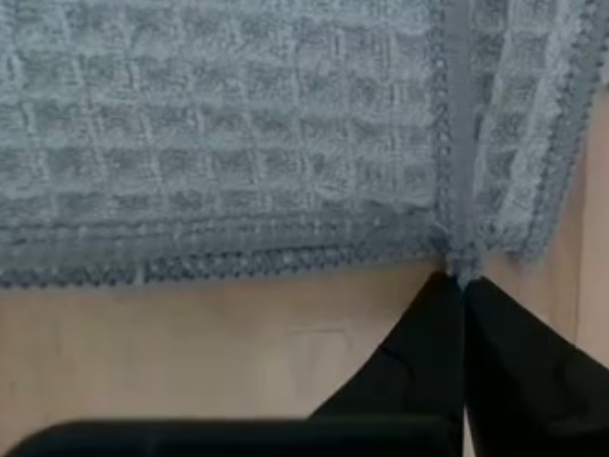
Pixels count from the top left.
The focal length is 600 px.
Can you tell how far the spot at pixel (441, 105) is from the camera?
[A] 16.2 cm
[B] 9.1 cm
B
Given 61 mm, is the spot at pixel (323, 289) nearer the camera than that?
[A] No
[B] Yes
A
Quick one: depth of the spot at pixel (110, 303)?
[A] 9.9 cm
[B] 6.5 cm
A
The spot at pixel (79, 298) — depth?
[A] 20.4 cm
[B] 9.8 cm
B
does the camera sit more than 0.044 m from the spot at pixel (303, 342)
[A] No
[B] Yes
B
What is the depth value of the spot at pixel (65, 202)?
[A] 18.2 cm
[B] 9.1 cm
B
